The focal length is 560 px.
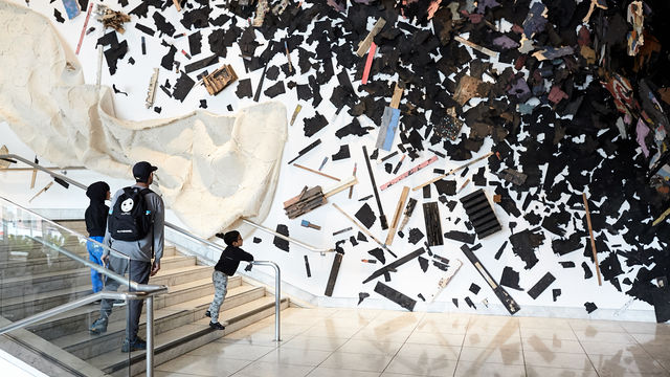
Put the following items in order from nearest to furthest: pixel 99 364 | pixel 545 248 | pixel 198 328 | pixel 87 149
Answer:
pixel 99 364, pixel 198 328, pixel 545 248, pixel 87 149

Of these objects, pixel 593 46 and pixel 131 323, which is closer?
pixel 131 323

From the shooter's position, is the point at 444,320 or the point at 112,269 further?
the point at 444,320

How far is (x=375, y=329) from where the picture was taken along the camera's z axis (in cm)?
539

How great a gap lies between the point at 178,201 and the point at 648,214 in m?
5.10

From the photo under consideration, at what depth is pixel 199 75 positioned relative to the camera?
274 inches

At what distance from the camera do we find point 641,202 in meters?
5.60

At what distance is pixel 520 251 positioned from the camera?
19.3 ft

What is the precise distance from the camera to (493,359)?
4.32m

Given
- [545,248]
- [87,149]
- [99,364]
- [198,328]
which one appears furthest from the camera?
[87,149]

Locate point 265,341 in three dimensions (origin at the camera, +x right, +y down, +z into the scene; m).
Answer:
(-0.61, 1.35, 4.94)

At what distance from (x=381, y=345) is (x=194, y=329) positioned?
1.62m

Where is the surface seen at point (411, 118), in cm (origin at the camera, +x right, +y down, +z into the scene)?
(85, -77, 621)

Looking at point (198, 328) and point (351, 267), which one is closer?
point (198, 328)

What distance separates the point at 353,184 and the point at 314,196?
1.55ft

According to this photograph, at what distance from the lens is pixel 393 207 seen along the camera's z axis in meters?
6.26

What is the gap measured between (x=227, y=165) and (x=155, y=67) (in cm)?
174

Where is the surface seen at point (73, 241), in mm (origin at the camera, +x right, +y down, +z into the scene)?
(-1583, 320, 3400)

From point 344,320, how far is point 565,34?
12.2 ft

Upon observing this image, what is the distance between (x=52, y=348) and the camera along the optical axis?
10.7ft

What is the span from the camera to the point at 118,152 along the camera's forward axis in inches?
274

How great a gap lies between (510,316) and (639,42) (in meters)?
2.96

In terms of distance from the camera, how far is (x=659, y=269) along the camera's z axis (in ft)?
18.2
